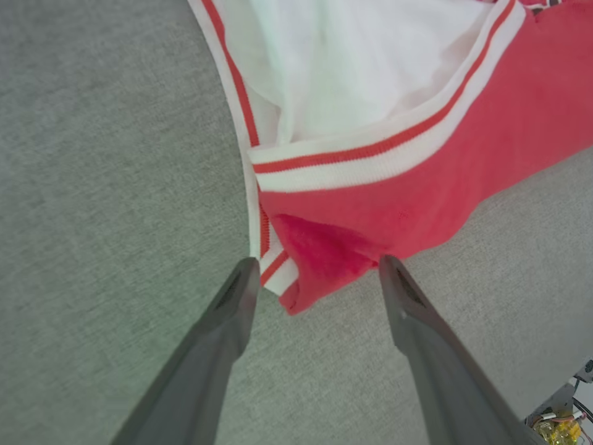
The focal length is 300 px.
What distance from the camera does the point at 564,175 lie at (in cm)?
15.9

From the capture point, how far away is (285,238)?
4.91 inches

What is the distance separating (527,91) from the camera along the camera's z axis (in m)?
0.137

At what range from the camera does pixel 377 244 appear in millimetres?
124

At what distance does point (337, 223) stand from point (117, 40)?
0.110 metres

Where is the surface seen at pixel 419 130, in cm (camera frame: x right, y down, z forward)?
(4.6, -3.4, 10.8)

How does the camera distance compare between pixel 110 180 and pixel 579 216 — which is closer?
pixel 110 180

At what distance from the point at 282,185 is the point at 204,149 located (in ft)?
0.120

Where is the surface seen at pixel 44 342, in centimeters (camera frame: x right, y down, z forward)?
(-9.5, 4.5, 12.0)

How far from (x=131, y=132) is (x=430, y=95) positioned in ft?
0.400

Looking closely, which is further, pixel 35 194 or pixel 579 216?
pixel 579 216

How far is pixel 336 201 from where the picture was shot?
0.112m

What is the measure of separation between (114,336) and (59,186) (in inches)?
2.38

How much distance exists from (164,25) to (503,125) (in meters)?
0.155

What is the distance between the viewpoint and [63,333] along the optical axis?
12.1cm

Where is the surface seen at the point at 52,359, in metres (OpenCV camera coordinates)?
(-0.092, 0.052, 0.121)

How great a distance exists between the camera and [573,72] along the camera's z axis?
143 mm

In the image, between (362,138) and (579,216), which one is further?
(579,216)

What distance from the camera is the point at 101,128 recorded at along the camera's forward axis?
0.390ft

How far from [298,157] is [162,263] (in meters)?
0.067

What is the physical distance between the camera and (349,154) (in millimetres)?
107
